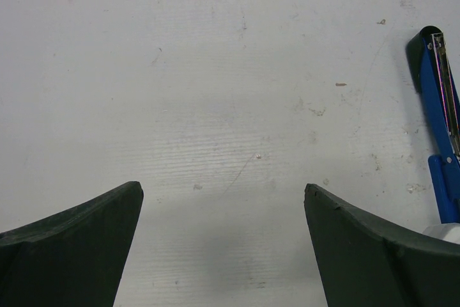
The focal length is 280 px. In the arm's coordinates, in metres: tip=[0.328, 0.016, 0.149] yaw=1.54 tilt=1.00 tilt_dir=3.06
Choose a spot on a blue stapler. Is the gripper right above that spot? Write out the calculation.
Blue stapler: at (452, 164)
Spot straight below the gripper: (218, 188)
Gap right in the image ≈ 0.242 m
Gap up in the image ≈ 0.025 m
Image right, in the arm's axes = (cos(yaw), sin(yaw)) = (cos(1.54), sin(1.54)) = (0.031, 1.000)
Image up, in the arm's axes = (-sin(yaw), cos(yaw)) = (-1.000, 0.031)
Move = gap right * image right + gap up * image up = 0.242 * (0.031, 1.000) + 0.025 * (-1.000, 0.031) = (-0.017, 0.243) m
New position = tip + move = (0.328, 0.016) + (-0.017, 0.243) = (0.311, 0.259) m
Length of the move = sqrt((-0.017)^2 + 0.243^2) = 0.244 m
Lined up (within 0.02 m)? 0.244 >= 0.02, so no
